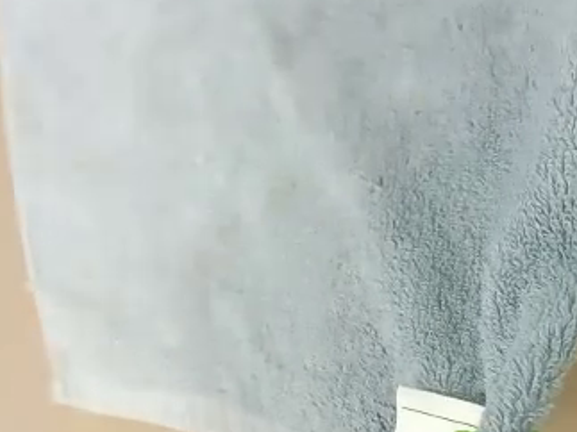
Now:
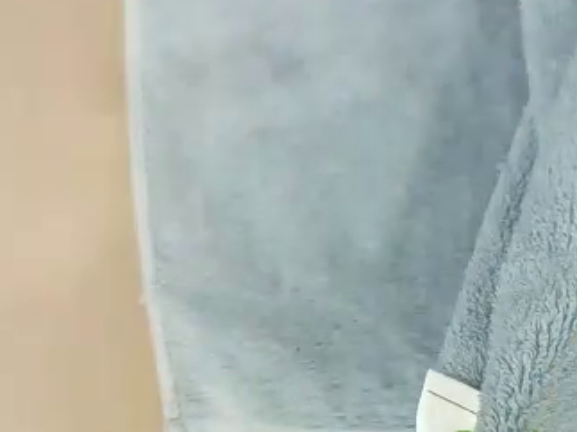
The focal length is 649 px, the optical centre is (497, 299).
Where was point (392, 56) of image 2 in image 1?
[144, 117]
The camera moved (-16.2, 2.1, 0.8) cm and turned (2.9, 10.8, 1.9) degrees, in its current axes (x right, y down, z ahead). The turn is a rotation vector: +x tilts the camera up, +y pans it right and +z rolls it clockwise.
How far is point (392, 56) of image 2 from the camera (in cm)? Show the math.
Match in image 1: (144, 117)
Lens distortion: too large to triangulate
Depth by eye ~ 20.5 cm
